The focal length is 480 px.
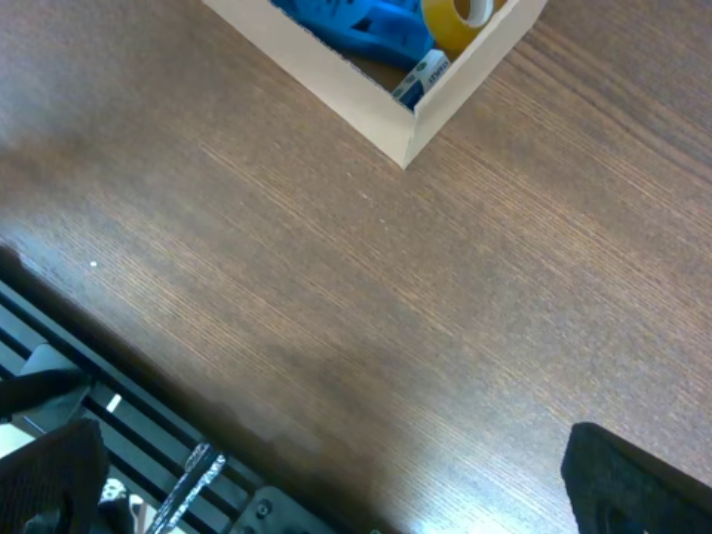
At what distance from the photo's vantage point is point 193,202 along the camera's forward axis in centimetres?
33.6

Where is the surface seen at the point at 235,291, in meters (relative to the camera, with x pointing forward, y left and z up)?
(0.331, 0.084, -0.017)

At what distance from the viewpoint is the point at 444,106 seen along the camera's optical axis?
10.72 inches

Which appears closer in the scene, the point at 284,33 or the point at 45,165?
the point at 284,33

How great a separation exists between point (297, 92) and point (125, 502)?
0.30 meters

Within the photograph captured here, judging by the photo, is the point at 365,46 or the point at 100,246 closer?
the point at 365,46

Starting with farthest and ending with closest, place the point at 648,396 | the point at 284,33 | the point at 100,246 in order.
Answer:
the point at 100,246, the point at 648,396, the point at 284,33

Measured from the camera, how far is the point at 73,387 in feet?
1.00

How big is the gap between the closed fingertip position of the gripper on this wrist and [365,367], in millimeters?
233

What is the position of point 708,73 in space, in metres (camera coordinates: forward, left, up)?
(0.326, -0.234, 0.129)

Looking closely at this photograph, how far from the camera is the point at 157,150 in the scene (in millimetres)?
340

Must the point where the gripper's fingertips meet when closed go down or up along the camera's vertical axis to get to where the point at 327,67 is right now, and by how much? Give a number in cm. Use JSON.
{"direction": "up", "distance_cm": 14.2}

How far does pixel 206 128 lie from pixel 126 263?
0.367 ft

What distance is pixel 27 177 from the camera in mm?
343

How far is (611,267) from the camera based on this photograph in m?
0.32

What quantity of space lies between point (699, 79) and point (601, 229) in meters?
0.12

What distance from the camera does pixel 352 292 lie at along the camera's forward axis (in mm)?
328

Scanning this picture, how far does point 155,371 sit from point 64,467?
271mm

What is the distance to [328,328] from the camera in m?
0.33

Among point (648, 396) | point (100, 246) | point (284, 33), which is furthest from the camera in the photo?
point (100, 246)

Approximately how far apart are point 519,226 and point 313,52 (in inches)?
6.81

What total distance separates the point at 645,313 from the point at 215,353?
287 millimetres

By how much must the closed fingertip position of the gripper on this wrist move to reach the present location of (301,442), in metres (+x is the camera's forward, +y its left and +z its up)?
(0.229, 0.033, -0.084)

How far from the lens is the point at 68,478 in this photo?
8.1cm

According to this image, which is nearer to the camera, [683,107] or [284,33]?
[284,33]

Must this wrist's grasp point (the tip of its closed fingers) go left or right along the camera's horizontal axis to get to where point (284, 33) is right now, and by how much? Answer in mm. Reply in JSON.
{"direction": "left", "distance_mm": 36}

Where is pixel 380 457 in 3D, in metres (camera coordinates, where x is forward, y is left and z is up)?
(0.321, -0.016, -0.127)
